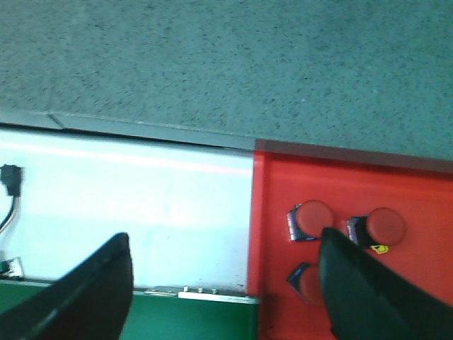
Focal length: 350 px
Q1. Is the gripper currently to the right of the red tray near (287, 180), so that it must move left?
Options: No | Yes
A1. No

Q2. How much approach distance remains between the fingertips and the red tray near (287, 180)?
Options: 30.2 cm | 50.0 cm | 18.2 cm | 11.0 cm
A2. 30.2 cm

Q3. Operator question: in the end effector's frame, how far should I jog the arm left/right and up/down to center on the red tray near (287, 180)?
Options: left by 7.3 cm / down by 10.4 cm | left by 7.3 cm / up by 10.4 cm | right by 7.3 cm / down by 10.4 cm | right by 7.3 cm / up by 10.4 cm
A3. right by 7.3 cm / down by 10.4 cm

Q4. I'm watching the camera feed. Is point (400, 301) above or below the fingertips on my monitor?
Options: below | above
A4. below

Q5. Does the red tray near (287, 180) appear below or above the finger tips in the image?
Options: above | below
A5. above

